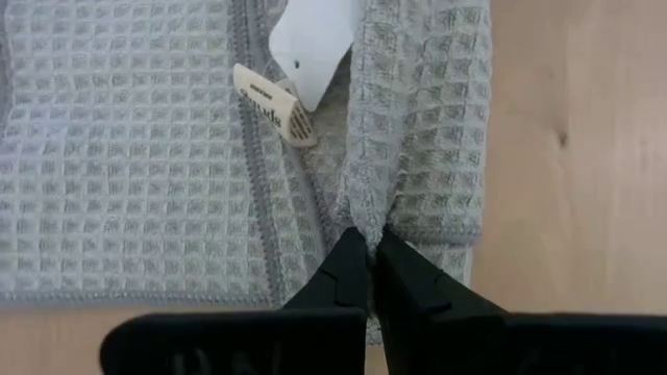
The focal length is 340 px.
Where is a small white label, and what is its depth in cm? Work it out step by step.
Position in the image: (267, 97)
Opposite edges: (239, 63), (316, 141)
Apparent size = √((316 − 239)² + (141 − 63)²) = 110 px
Actual size ≈ 3.9 cm
Depth = focal length × actual size ÷ apparent size = 340 × 3.9 ÷ 110 = 12.1 cm
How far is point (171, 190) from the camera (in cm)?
12.8
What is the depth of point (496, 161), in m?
0.12
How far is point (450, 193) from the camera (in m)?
0.11
